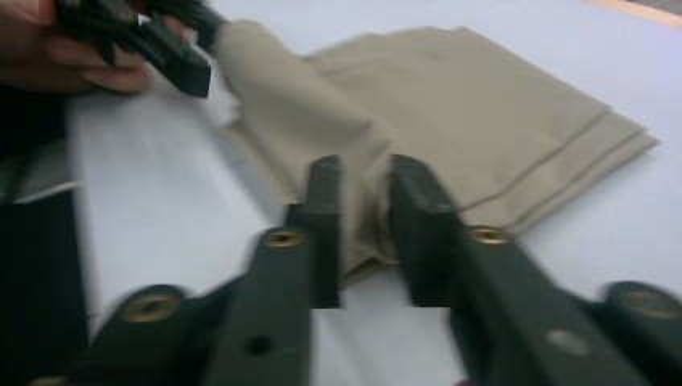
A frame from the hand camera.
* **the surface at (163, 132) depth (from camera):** 238mm
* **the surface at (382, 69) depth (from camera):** 253mm
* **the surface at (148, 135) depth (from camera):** 236mm
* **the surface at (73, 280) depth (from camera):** 165mm
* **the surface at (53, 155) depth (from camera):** 228mm
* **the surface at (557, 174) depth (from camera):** 189mm
